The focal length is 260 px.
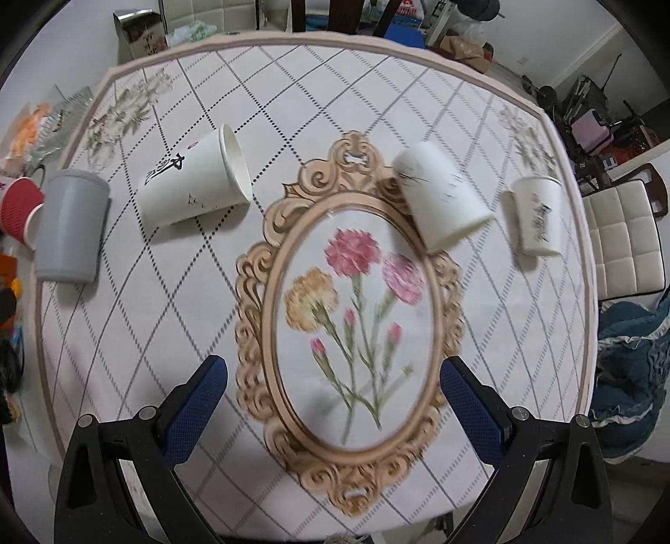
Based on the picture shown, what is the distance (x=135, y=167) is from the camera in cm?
20.6

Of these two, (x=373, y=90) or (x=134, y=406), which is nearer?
(x=134, y=406)

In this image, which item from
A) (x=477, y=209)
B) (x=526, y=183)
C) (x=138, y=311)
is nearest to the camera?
(x=477, y=209)

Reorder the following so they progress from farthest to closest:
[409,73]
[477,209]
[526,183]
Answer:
[409,73] → [526,183] → [477,209]

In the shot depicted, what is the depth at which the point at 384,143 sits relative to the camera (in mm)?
245

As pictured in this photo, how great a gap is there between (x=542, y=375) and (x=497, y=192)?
25.0 cm

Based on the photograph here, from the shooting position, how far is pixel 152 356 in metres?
0.190

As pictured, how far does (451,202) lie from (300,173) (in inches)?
5.48

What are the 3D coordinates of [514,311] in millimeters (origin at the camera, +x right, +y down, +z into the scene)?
(213, 32, 246)

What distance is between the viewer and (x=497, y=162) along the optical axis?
0.886ft

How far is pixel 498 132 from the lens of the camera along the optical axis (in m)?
0.281

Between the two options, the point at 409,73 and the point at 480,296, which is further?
the point at 409,73

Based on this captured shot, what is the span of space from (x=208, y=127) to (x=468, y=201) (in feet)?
0.886

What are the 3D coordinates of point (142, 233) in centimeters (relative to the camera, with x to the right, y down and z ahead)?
(-18.8, -5.0, 20.1)

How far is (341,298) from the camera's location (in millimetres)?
220

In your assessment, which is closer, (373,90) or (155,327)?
(155,327)

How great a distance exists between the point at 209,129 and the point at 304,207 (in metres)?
0.148

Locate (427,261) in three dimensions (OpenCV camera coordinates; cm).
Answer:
(9.1, -2.2, 23.5)

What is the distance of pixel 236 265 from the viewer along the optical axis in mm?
211

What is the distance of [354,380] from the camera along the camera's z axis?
21.3 cm

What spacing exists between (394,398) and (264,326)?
134 millimetres

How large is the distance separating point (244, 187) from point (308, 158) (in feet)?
0.233

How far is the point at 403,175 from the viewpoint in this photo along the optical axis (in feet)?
0.676
